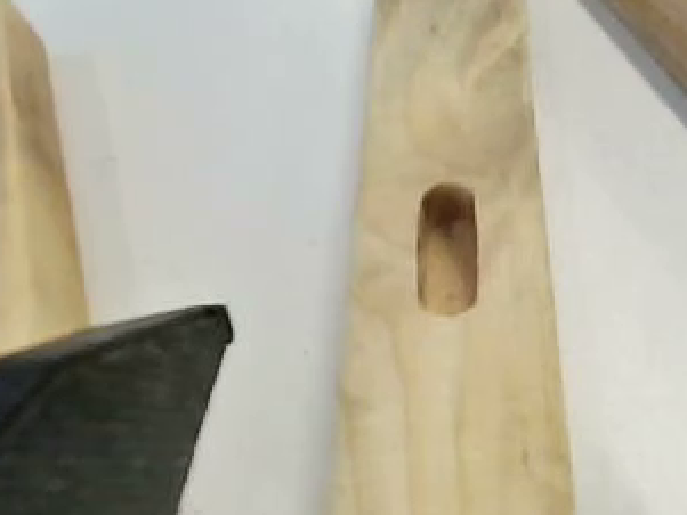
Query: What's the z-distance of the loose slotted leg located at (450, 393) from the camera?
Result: 11.7 cm
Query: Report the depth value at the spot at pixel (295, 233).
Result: 17.0 cm
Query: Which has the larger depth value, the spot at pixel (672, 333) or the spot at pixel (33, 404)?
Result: the spot at pixel (672, 333)
